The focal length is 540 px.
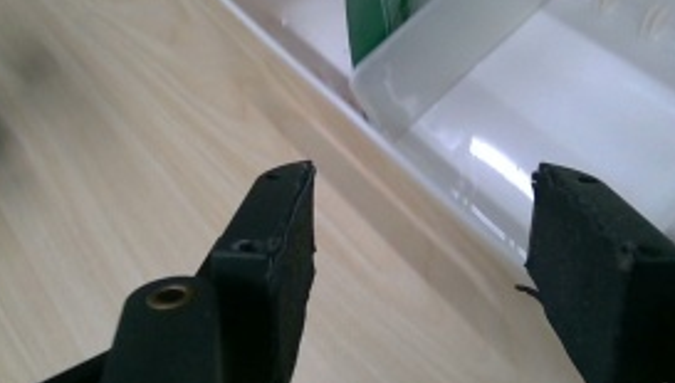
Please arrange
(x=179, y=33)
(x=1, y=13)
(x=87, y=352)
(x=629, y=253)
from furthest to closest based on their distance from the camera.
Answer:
(x=1, y=13) > (x=179, y=33) > (x=87, y=352) > (x=629, y=253)

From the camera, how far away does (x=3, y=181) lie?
1.044 ft

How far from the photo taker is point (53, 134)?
322mm

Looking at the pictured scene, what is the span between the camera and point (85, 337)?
0.859ft

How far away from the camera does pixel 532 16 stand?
9.93 inches

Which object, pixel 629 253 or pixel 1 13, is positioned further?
pixel 1 13

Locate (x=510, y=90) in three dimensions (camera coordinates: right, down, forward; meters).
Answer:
(0.081, -0.047, 0.243)

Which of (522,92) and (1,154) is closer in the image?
(522,92)

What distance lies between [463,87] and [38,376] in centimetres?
24.0

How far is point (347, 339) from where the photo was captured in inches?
8.84

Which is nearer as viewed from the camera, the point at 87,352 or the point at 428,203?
the point at 428,203

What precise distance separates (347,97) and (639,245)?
21.1cm

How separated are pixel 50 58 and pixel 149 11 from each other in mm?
72

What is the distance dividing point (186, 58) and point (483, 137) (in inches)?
7.05

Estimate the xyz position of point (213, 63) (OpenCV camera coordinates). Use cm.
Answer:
(-7.0, -7.3, 30.7)

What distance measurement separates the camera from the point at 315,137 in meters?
0.267

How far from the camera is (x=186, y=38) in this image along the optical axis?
32.1 centimetres

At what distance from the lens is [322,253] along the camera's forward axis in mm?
242

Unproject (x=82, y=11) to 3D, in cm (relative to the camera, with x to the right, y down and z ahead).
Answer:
(-16.8, -12.0, 36.0)

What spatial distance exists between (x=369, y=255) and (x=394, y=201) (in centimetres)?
2.7

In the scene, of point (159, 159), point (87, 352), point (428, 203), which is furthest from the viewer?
point (159, 159)

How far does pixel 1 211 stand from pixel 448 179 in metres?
0.247

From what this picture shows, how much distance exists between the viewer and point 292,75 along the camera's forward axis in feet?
0.938
